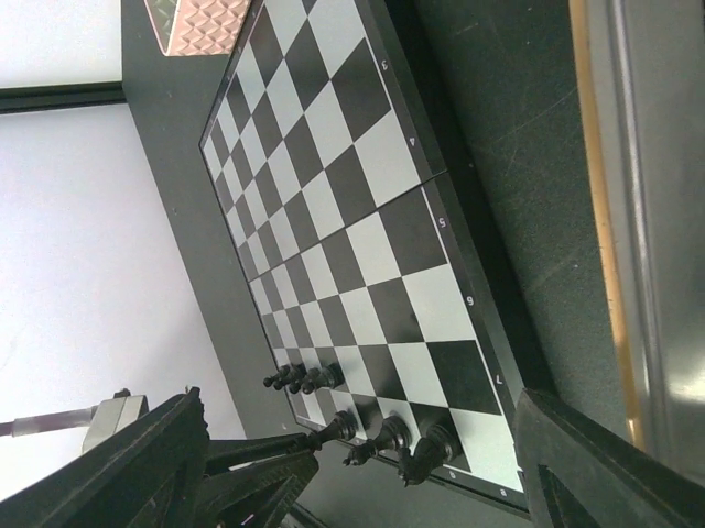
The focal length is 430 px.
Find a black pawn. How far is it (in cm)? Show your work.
Location: (394, 437)
Edge pixels: (349, 452), (407, 428)
Size in the image = sqrt((407 - 349)^2 + (452 - 428)^2) = 63 px
Real size ≈ 3.3 cm
Depth = focal length * real size / size in the image = 430 * 3.3 / 63 = 22.5 cm
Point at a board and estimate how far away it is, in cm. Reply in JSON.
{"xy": [354, 204], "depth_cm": 21.0}
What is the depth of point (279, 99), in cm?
24.2
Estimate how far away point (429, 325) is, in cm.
18.9
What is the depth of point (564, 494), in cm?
7.9
